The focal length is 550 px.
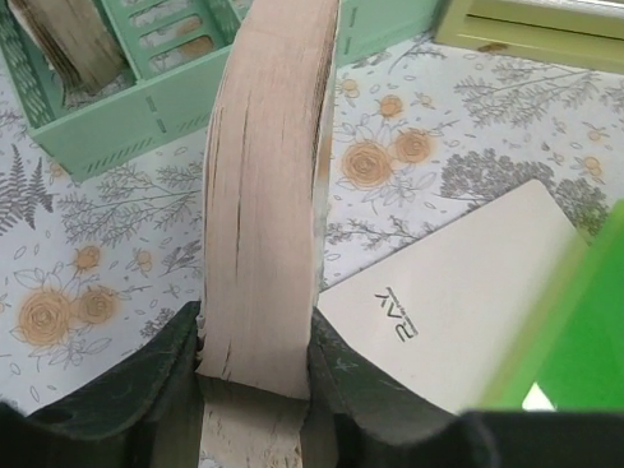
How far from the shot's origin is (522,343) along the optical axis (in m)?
0.419

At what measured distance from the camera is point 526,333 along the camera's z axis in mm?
421

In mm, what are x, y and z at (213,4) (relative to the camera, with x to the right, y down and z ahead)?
(-81, -187, 443)

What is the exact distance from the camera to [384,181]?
44.6cm

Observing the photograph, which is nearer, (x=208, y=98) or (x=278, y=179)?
(x=278, y=179)

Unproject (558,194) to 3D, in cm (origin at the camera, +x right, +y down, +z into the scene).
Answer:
(19.3, -3.1, 45.2)

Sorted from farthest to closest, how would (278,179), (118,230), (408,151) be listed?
(408,151)
(118,230)
(278,179)

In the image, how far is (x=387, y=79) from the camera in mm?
469

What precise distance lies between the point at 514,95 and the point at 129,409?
464 millimetres

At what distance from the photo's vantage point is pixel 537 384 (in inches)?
15.46

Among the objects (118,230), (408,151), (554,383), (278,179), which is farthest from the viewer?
(408,151)

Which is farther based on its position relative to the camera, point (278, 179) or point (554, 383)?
point (554, 383)

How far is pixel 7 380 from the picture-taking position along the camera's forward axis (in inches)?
15.37

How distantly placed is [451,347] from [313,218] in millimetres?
318

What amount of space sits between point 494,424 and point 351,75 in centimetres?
45.7

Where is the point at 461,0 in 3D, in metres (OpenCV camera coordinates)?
(0.111, -0.176, 0.427)

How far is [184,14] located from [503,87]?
0.278m

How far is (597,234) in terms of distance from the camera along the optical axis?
41.9cm

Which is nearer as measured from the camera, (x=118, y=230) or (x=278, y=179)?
(x=278, y=179)

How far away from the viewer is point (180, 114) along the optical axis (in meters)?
0.412

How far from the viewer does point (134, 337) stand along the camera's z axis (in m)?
0.404

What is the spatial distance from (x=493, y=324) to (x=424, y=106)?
0.601 feet

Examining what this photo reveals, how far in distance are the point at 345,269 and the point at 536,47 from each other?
24.2 cm
